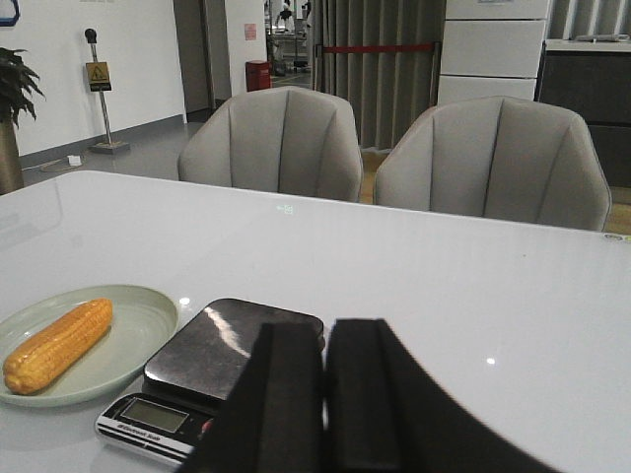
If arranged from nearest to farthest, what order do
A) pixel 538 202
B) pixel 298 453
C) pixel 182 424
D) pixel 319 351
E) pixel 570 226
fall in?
1. pixel 298 453
2. pixel 319 351
3. pixel 182 424
4. pixel 570 226
5. pixel 538 202

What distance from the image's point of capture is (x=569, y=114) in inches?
41.69

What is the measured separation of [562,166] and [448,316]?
607mm

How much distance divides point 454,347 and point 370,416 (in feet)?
1.585

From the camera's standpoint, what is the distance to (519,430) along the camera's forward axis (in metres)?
0.426

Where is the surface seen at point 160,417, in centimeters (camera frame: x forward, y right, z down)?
(40.9, -12.7, 16.1)

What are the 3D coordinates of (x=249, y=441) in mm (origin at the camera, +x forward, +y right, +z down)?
(72, -9, 32)

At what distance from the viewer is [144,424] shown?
40.3 centimetres

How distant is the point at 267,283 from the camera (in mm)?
665

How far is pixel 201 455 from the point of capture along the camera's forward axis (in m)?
0.067

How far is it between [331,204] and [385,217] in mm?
119

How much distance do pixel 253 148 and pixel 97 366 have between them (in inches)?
34.69

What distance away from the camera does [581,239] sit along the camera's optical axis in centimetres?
78.1

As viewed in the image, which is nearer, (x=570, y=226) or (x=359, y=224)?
(x=359, y=224)

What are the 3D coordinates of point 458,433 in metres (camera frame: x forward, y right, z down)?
(0.071, 0.021, 0.030)

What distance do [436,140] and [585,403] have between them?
783 mm

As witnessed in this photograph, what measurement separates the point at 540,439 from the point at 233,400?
42.1 centimetres

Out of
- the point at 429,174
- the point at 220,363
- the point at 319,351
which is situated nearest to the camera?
the point at 319,351

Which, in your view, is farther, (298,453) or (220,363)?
(220,363)

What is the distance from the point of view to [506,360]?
51.2 centimetres

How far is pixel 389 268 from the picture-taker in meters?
0.702

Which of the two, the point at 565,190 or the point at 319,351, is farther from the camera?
the point at 565,190

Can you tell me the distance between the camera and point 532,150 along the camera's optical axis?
3.503 ft
